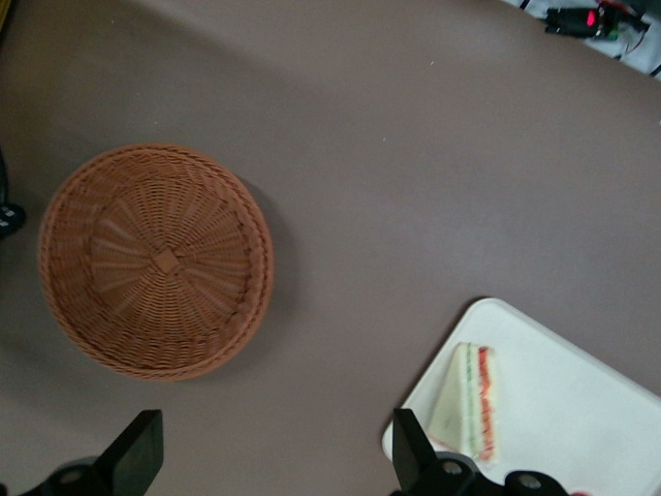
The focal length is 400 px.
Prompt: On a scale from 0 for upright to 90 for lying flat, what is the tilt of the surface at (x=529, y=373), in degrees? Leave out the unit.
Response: 90

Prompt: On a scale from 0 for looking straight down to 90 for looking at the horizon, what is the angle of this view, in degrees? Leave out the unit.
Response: 5

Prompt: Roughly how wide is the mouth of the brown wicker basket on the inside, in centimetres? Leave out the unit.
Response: 27.1

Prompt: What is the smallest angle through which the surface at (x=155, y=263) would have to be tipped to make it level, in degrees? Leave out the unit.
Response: 4

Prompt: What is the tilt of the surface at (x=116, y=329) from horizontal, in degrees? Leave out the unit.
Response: 46

